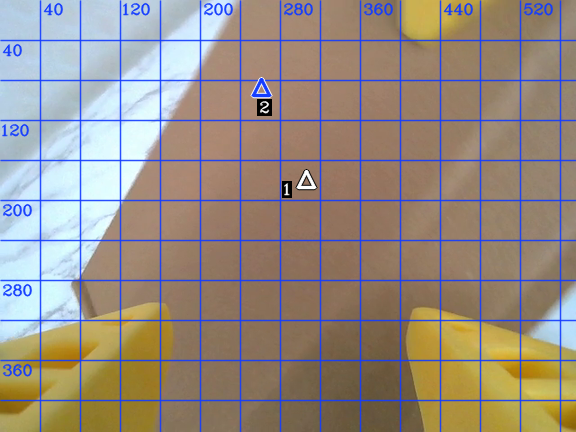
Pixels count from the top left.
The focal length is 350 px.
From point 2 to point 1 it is 58 mm.
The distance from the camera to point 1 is 157 mm.
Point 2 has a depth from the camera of 179 mm.
